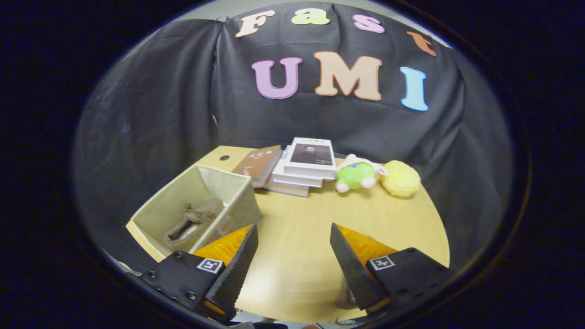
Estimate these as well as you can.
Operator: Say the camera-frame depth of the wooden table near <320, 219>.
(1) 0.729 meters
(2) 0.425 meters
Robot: (2) 0.425 meters
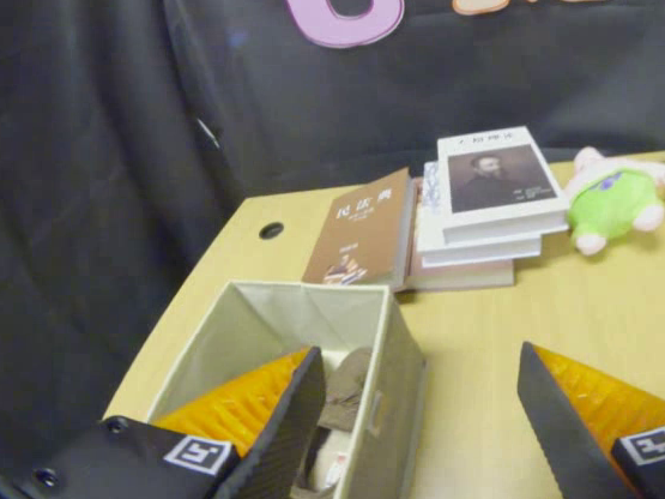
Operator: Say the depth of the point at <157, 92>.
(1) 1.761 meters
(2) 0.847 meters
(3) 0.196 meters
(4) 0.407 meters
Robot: (2) 0.847 meters
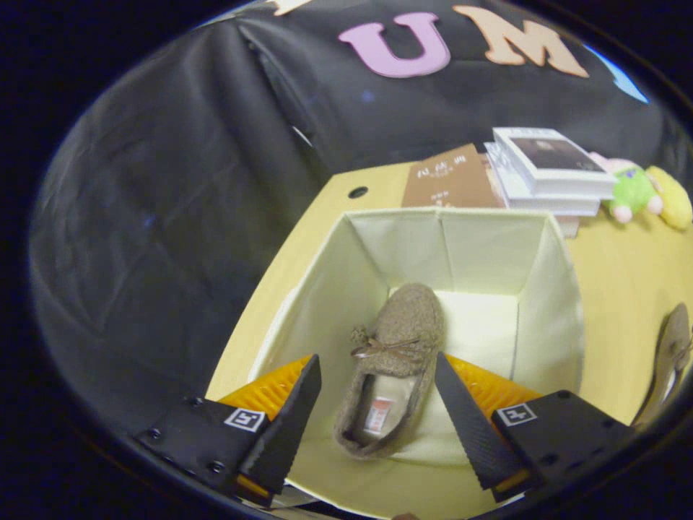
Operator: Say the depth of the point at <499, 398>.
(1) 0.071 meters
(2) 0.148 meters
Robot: (1) 0.071 meters
